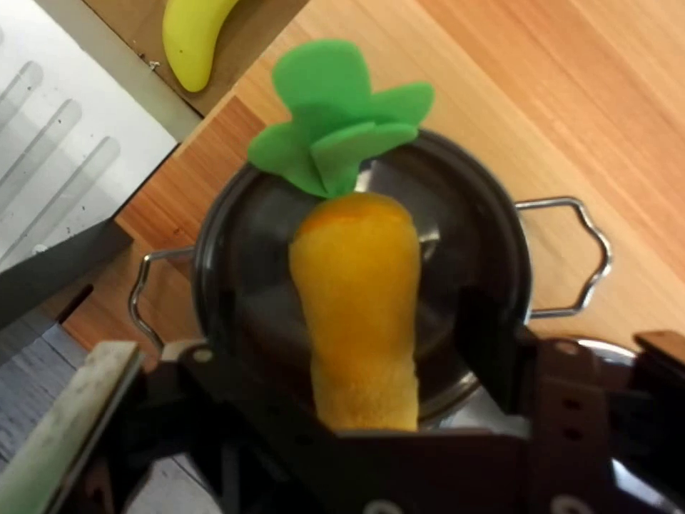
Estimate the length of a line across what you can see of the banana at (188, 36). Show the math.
True size ≈ 2.9 cm
Edges: (162, 26), (214, 46)
Size in the image = √((214 − 162)² + (46 − 26)²) = 56 px
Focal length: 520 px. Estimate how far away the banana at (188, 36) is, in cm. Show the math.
Distance = focal length × true size ÷ size in the image = 520 × 2.9 ÷ 56 = 26.9 cm
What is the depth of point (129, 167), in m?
0.19
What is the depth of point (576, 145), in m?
0.17
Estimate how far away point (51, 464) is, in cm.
8.3
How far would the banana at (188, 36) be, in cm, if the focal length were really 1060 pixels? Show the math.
Distance = focal length × true size ÷ size in the image = 1060 × 2.9 ÷ 56 = 54.9 cm
